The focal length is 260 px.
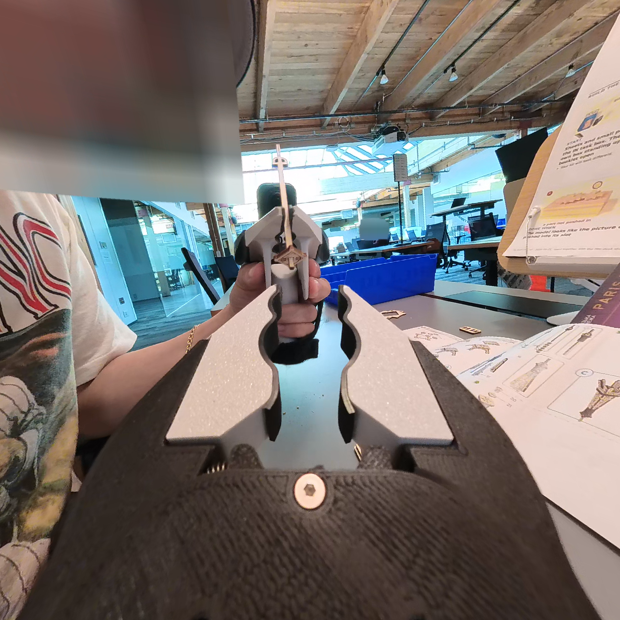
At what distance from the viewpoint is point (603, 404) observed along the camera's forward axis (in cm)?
17.5

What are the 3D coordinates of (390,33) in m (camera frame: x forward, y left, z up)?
(3.338, -1.030, 3.549)

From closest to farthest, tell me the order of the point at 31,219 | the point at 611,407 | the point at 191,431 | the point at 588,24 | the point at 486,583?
the point at 486,583, the point at 191,431, the point at 611,407, the point at 31,219, the point at 588,24

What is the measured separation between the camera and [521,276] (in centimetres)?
241.9

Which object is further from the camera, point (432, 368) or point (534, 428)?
point (534, 428)

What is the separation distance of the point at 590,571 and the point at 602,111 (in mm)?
504

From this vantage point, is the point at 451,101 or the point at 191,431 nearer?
the point at 191,431

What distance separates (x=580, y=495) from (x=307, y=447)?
6.75 inches

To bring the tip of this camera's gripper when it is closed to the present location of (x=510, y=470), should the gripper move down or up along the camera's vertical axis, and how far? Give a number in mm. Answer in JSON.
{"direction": "down", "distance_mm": 49}

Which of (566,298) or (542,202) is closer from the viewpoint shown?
(542,202)

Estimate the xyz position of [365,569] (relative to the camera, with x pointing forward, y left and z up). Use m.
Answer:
(0.041, -0.009, -0.040)

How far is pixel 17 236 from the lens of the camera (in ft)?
0.694

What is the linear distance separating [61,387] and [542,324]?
0.610 metres

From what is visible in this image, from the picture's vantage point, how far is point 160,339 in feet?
11.799

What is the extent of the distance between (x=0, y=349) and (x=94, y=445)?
20.9 centimetres

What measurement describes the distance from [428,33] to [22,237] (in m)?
5.170

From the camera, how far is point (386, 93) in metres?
4.644

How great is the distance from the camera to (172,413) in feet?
0.222

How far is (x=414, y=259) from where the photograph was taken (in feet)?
2.233

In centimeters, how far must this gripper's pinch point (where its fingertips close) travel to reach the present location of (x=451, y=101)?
664.2

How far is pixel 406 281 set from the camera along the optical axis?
0.691 metres

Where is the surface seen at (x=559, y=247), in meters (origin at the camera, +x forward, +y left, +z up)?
(0.332, -0.319, 0.080)

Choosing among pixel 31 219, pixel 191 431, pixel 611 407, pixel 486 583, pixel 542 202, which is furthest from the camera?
pixel 542 202

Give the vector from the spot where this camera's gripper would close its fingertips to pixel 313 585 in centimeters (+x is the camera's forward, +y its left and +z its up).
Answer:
(-11.3, -0.1, -5.6)

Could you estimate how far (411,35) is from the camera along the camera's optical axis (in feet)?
11.339

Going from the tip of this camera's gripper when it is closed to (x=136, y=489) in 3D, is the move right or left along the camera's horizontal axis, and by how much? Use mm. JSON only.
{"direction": "left", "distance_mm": 35}

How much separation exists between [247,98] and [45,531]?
5.414 meters
